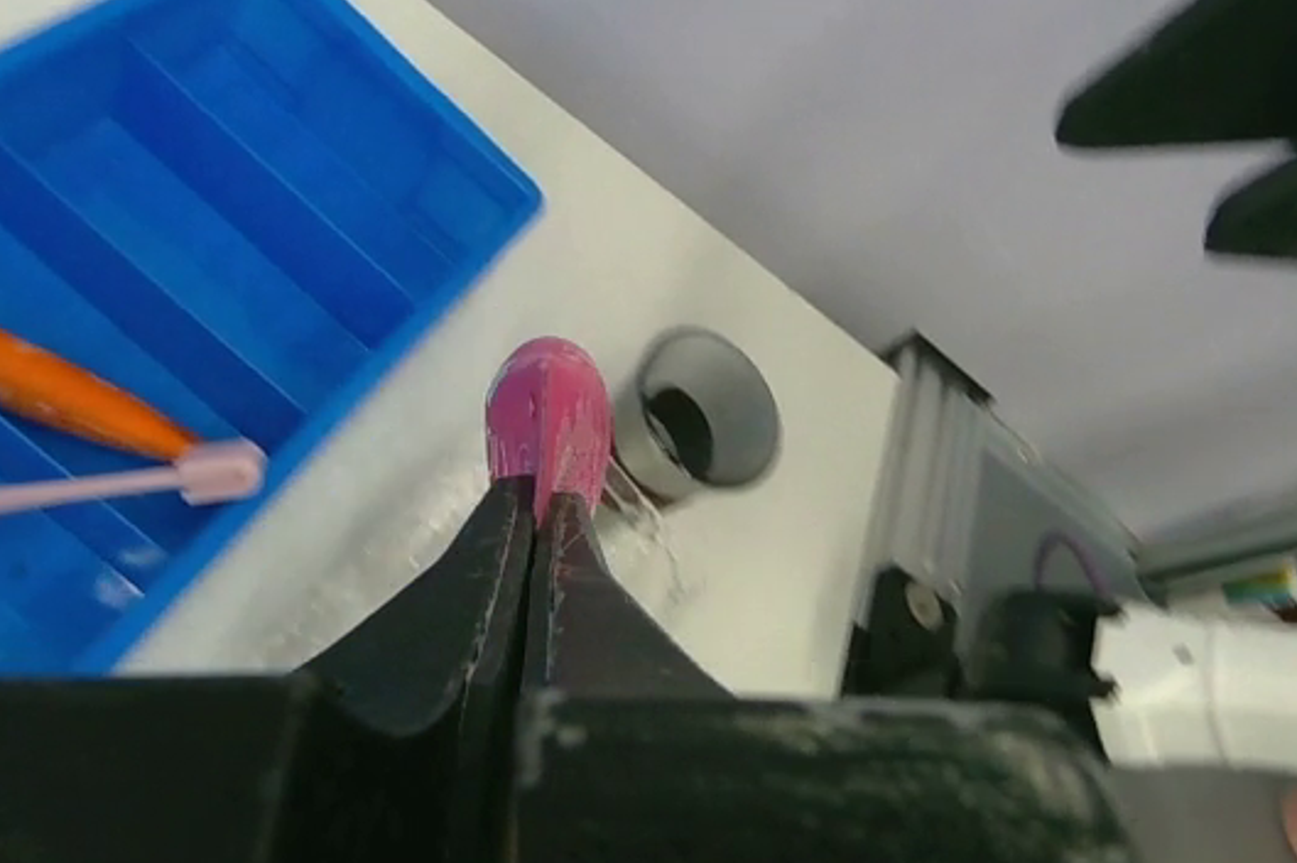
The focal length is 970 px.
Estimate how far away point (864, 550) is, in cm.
64.1
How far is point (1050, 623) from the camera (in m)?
0.495
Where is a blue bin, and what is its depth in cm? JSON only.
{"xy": [202, 190], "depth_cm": 48.0}
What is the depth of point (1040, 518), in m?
0.761
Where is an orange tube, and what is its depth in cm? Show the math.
Location: (13, 373)
Endpoints: (26, 416), (55, 356)
Apparent size = √((55 − 26)² + (416 − 356)²) = 67 px
Actual size ≈ 2.6 cm
Distance = focal length × actual size ÷ apparent size = 970 × 2.6 ÷ 67 = 37.6 cm
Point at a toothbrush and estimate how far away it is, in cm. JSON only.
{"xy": [219, 471], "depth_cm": 34.6}
